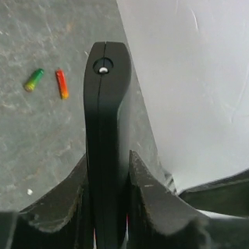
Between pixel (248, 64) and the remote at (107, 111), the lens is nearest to the remote at (107, 111).
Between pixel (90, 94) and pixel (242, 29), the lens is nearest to pixel (90, 94).
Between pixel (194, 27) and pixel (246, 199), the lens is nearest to pixel (246, 199).
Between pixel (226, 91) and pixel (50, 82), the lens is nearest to pixel (50, 82).
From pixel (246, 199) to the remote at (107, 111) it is 6.8 in.
